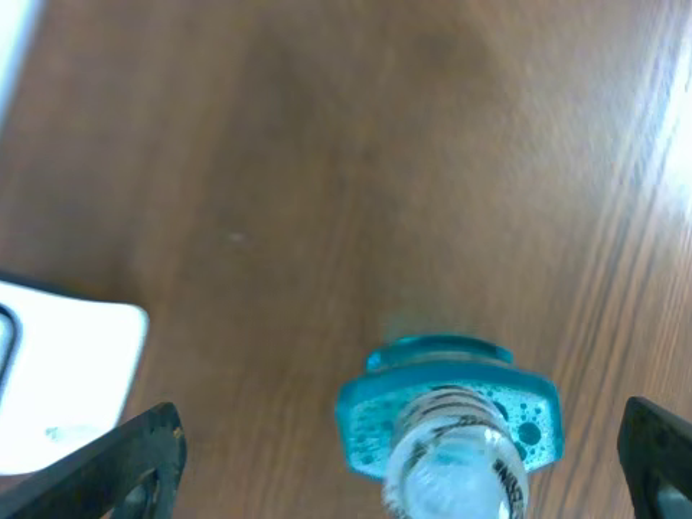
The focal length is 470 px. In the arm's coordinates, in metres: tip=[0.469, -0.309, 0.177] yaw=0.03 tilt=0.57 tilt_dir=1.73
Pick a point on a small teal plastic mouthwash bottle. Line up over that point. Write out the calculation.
Small teal plastic mouthwash bottle: at (440, 382)
Going straight down, the gripper lands at: (415, 387)
Error right in the picture ≈ 0.008 m
Error up in the picture ≈ 0.002 m
Picture right, in the arm's axes = (cos(yaw), sin(yaw)) = (cos(0.03), sin(0.03)) = (1.000, 0.030)
Picture up, in the arm's axes = (-sin(yaw), cos(yaw)) = (-0.030, 1.000)
Move = error right · picture right + error up · picture up = 0.008 · (1.000, 0.030) + 0.002 · (-0.030, 1.000) = (0.008, 0.002) m
Goal = tip + move = (0.469, -0.309) + (0.008, 0.002) = (0.477, -0.307) m
Distance to move = √(0.008² + 0.002²) = 0.008 m
Already lined up (within 0.02 m)? 0.008 < 0.02, so yes
